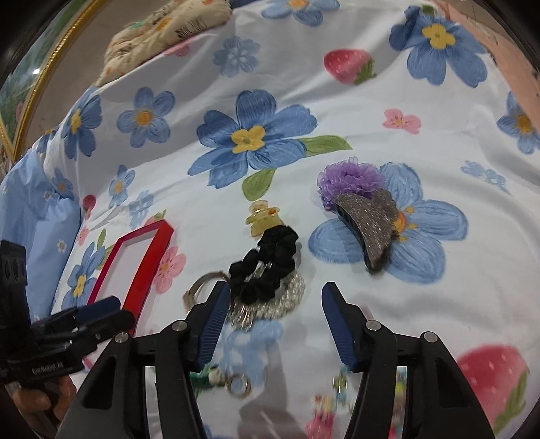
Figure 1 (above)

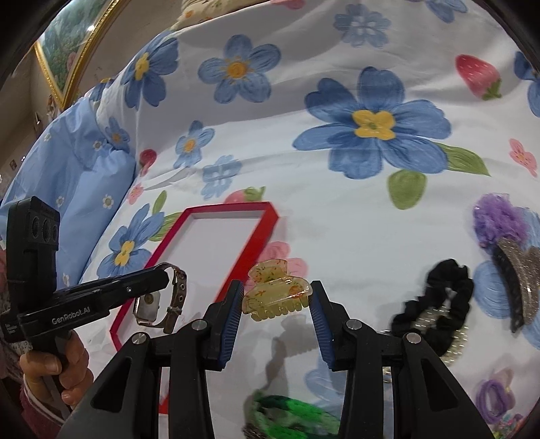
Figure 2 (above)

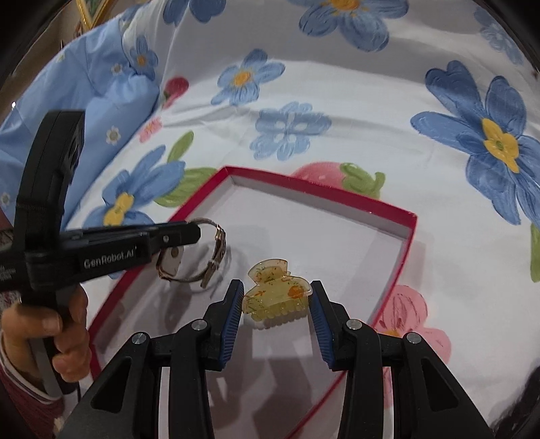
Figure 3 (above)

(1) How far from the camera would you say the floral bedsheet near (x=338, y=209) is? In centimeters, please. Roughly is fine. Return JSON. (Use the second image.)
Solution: {"result_cm": 24}
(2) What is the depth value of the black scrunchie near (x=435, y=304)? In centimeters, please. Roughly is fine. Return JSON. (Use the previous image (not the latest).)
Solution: {"result_cm": 12}
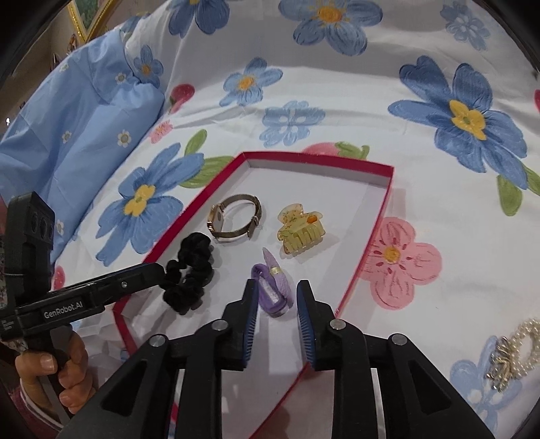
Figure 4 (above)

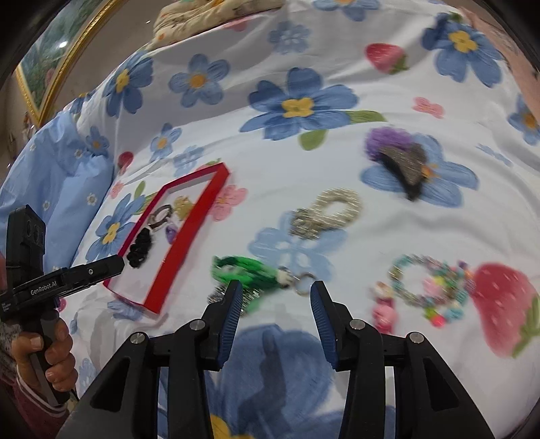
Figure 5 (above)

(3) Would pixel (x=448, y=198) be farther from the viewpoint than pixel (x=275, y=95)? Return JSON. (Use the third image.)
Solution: {"result": false}
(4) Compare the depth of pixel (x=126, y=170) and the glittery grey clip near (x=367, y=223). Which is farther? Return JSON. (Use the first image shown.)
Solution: {"result": "pixel (x=126, y=170)"}
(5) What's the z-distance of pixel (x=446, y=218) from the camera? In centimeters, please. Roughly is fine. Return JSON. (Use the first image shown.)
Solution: {"result_cm": 17}
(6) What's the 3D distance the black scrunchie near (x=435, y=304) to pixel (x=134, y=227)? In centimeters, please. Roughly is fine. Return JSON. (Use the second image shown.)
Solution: {"result_cm": 60}
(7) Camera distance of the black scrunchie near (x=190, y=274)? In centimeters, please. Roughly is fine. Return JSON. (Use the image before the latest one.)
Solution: {"result_cm": 19}
